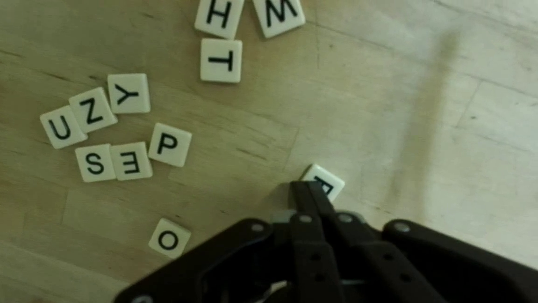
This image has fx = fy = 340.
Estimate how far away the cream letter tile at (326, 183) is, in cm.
17.4
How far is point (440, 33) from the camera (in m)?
0.15
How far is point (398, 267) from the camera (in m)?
0.09
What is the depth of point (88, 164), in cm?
17.8
